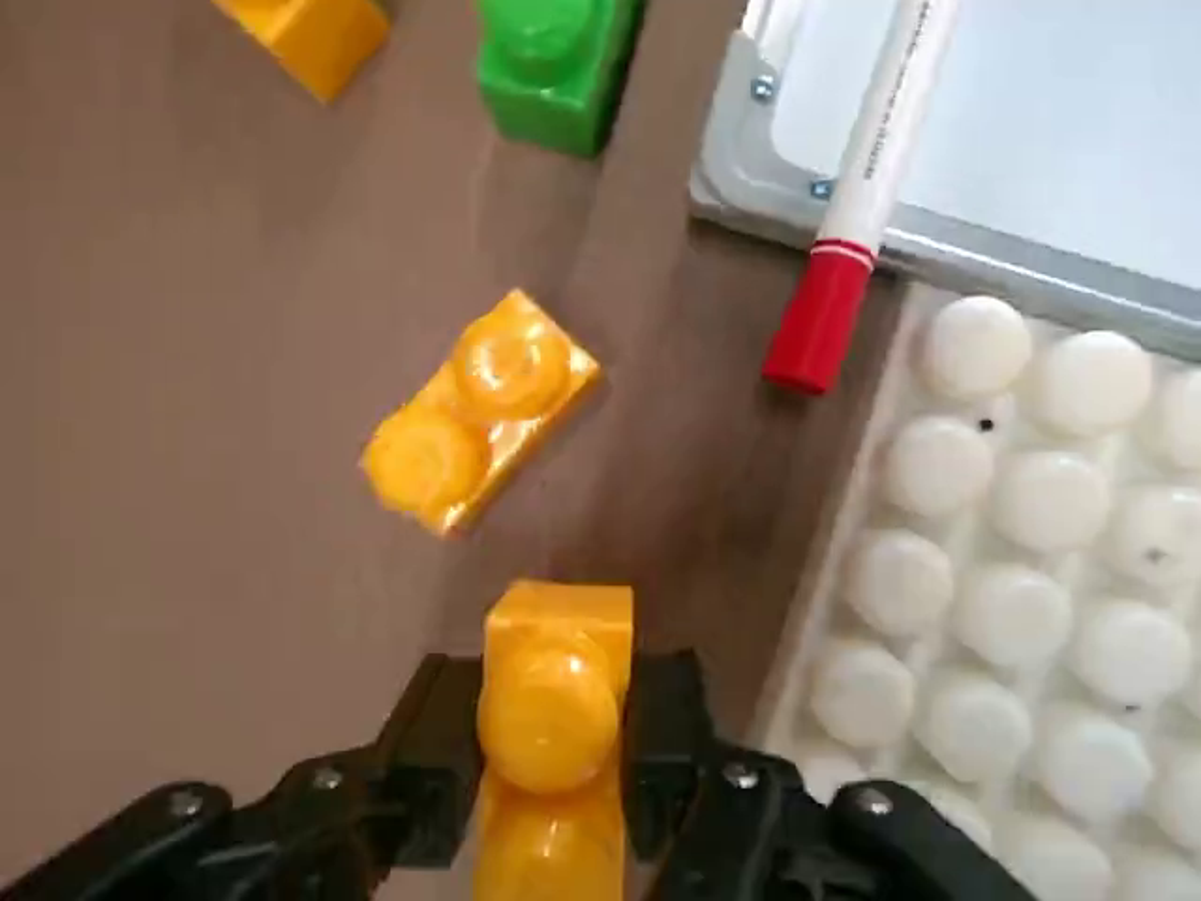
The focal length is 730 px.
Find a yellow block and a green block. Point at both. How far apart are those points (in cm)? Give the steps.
Yellow block: at (440, 455), depth ≈ 17.4 cm
Green block: at (552, 61), depth ≈ 17.4 cm
Offset in the image plane ≈ 9.9 cm
Depth offset = 17.4 - 17.4 = 0.0 cm
Straight-line distance = sqrt(offset in the image plane^2 + depth offset^2) = sqrt(9.9^2 + 0.0^2) = 9.9 cm
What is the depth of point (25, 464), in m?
0.237
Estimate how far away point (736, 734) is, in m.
0.228
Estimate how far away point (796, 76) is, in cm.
19.3
